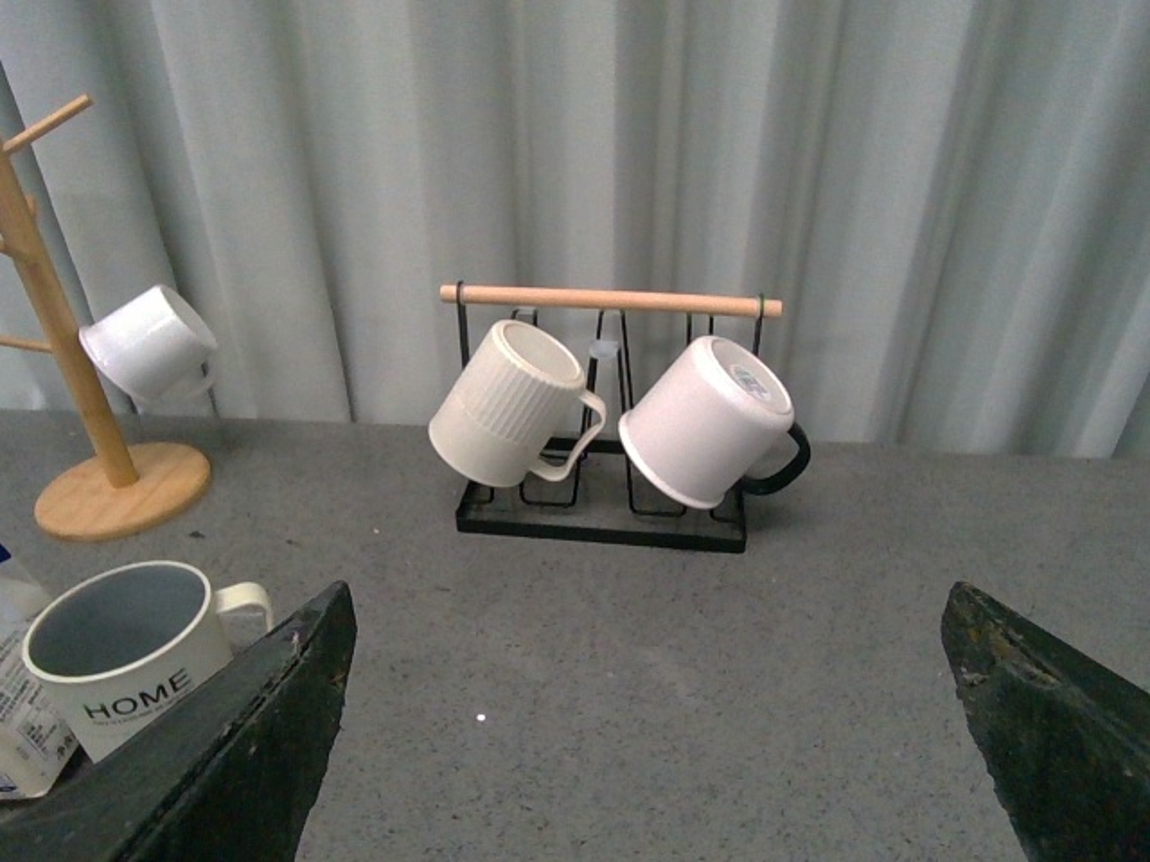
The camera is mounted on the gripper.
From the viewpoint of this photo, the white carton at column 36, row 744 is 37 cm away.
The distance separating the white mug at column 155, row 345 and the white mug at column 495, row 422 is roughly 27 cm.
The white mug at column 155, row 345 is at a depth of 53 cm.
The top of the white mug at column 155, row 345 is 16 cm above the table.
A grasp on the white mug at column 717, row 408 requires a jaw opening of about 11 cm.
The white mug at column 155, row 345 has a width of 8 cm.
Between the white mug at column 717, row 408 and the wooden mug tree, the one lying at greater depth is the wooden mug tree.
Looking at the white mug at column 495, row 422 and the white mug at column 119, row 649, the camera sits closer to the white mug at column 119, row 649.
